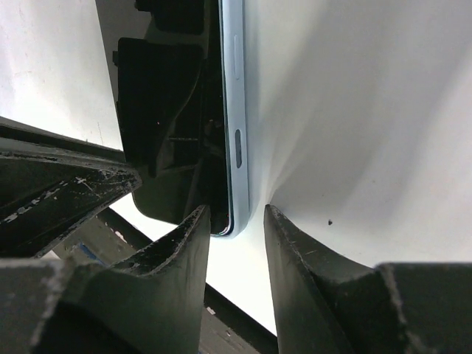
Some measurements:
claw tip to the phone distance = 5.6 centimeters.
